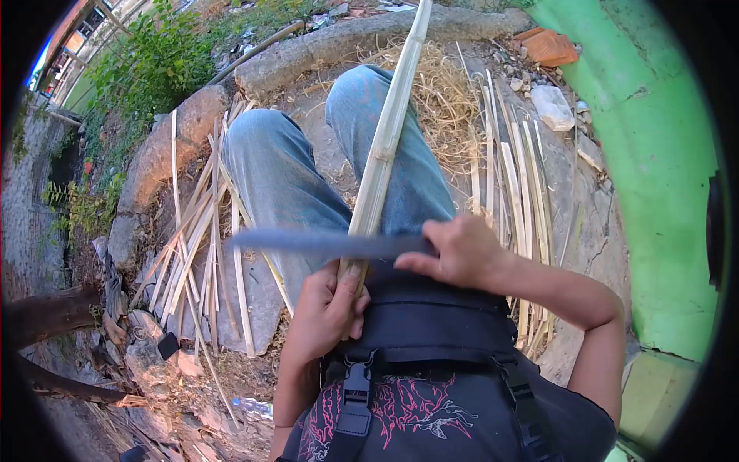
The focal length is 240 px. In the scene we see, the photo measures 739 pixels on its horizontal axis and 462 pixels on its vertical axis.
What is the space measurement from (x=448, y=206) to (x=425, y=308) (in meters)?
0.168

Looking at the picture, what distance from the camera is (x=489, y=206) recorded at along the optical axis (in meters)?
0.749

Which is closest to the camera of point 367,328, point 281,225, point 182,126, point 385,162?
point 367,328

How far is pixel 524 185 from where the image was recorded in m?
0.722

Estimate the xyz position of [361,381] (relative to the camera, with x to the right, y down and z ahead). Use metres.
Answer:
(-0.001, 0.156, 0.212)

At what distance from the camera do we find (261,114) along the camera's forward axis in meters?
0.305

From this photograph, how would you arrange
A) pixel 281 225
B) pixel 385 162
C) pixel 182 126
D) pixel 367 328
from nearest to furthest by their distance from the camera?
pixel 367 328 → pixel 385 162 → pixel 281 225 → pixel 182 126

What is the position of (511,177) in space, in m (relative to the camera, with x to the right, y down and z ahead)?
(0.557, -0.202, 0.744)

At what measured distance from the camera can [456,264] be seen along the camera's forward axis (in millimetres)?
252

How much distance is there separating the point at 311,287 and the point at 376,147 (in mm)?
183

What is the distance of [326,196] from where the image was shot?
1.199 ft

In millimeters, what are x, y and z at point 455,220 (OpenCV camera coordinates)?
(106, -12, 256)

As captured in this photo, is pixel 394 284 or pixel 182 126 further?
pixel 182 126

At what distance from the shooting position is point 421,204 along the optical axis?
1.078 ft

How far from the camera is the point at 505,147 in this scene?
2.502ft

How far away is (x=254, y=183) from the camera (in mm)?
314

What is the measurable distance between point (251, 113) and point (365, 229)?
25.3 cm

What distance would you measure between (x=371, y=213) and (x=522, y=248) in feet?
2.337

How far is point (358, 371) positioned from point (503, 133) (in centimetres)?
100.4

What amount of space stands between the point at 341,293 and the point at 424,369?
145 millimetres

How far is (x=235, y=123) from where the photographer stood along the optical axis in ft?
1.007

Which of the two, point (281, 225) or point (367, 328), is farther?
point (281, 225)
